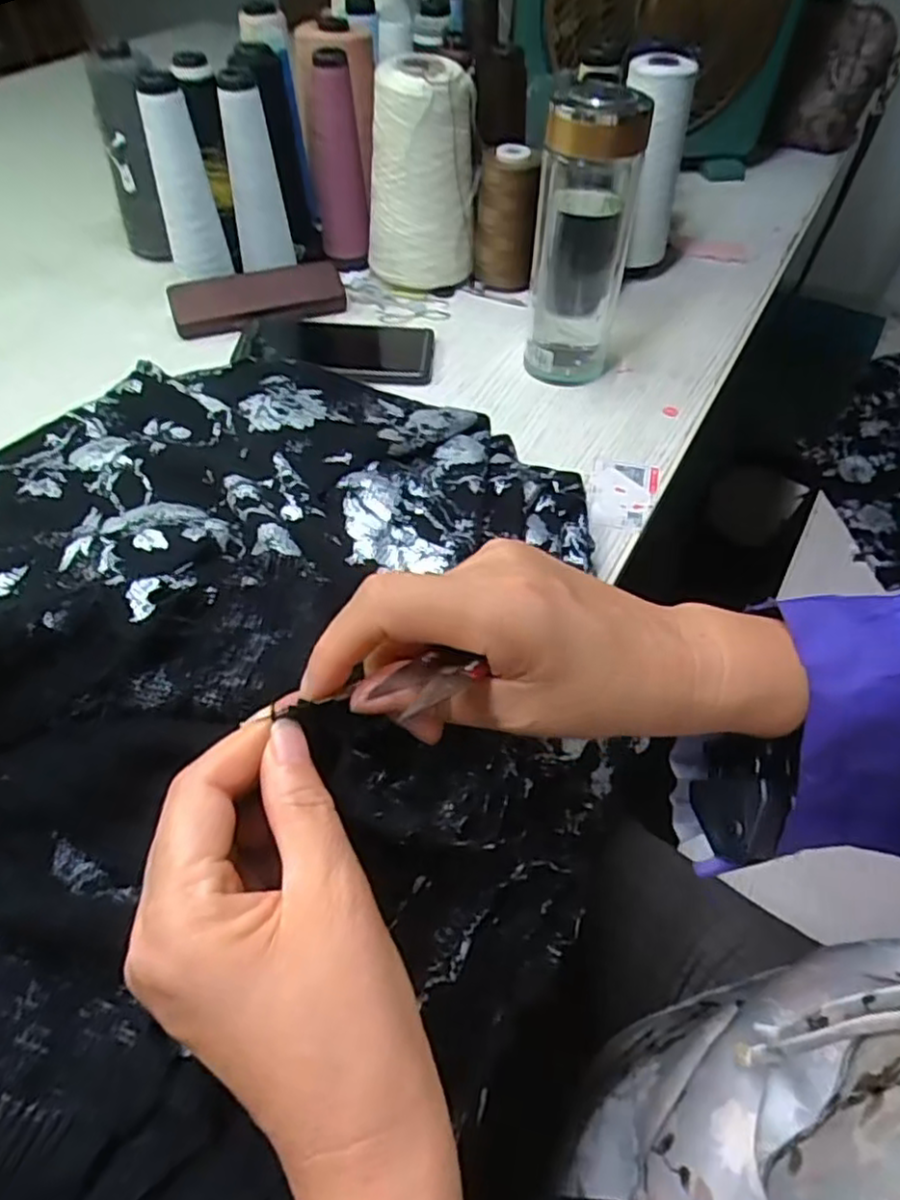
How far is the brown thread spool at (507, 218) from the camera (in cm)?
62.8
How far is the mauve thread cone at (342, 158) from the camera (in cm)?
62.7
